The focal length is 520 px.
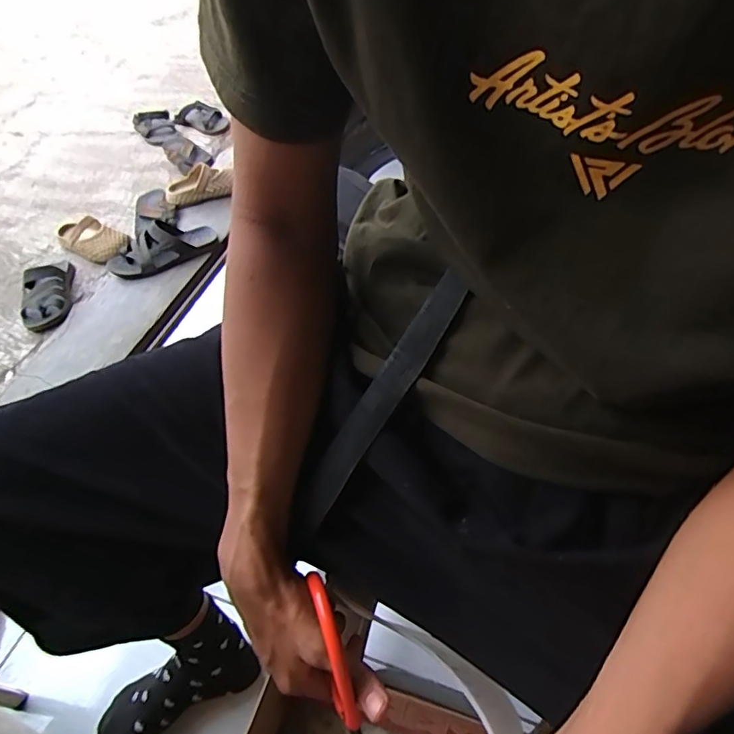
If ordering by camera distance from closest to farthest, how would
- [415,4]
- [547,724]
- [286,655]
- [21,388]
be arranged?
[415,4], [547,724], [286,655], [21,388]

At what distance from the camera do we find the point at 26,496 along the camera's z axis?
36.8 cm

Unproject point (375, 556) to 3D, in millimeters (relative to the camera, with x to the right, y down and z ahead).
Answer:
(6, 127, 345)

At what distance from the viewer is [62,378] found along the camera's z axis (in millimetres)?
1087

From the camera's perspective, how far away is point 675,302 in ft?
0.696

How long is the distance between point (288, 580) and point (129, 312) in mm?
1027

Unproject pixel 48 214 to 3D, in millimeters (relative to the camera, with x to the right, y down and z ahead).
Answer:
(-917, -440, 1514)

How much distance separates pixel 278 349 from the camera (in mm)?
328

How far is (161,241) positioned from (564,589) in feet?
4.093

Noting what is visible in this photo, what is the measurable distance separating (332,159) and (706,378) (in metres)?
0.236

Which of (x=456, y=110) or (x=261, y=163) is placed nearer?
(x=456, y=110)

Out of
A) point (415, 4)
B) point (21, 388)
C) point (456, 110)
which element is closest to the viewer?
point (415, 4)

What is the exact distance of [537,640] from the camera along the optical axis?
310 mm

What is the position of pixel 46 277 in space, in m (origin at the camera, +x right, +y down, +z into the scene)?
(-0.749, -0.211, 1.228)

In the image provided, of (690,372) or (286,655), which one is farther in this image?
(286,655)

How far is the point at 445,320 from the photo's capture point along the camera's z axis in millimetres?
304

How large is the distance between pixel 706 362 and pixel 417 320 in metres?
0.154

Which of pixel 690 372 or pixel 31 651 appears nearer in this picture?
pixel 690 372

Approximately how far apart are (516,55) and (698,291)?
0.116m

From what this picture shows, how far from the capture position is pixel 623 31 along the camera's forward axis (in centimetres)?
16.0

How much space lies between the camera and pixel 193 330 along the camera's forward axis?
1.152 m

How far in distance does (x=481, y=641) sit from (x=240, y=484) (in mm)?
185

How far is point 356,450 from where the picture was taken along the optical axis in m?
0.333
